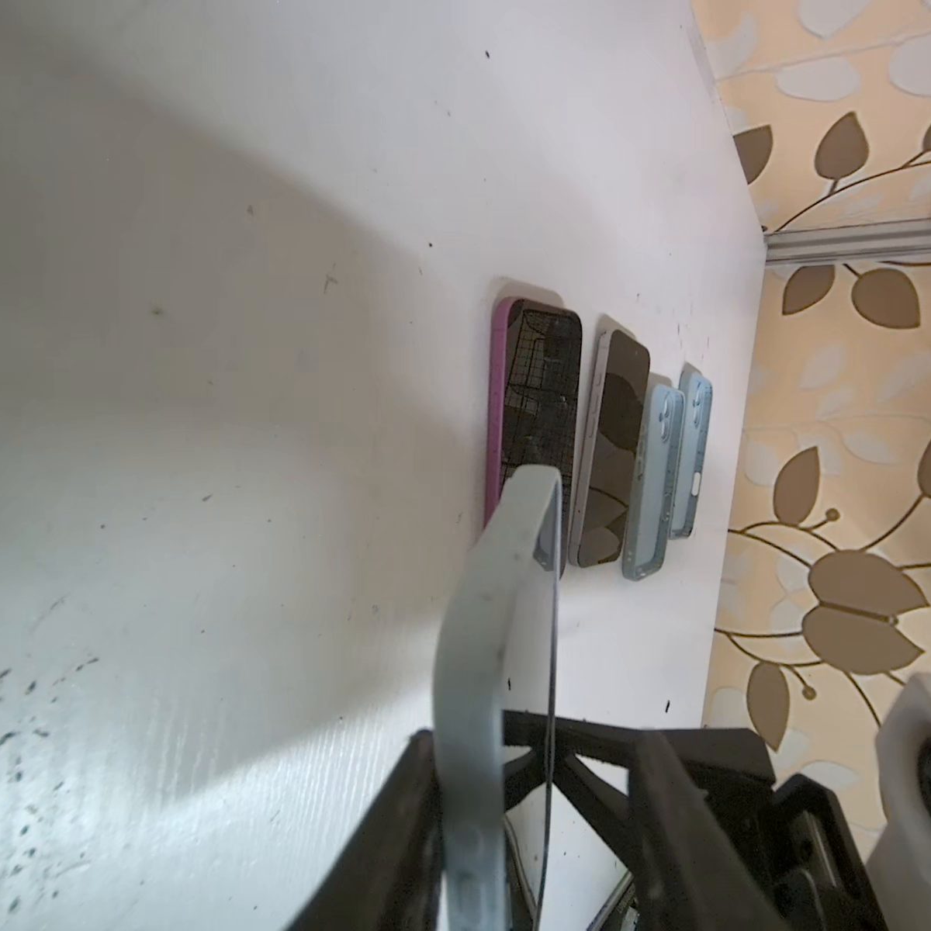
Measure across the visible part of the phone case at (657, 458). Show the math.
True span ≈ 15.7 cm
Edges: (640, 578), (668, 386)
Span in pixels = sqrt((668 - 640)^2 + (578 - 386)^2) = 194 px
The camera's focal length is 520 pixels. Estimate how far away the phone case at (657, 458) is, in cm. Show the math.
Distance = focal length * true span / span in pixels = 520 * 15.7 / 194 = 42.1 cm
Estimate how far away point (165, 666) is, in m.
0.140
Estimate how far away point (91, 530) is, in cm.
12.4
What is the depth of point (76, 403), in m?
0.119
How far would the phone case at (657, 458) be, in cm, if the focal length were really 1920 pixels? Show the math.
Distance = focal length * true span / span in pixels = 1920 * 15.7 / 194 = 155.4 cm
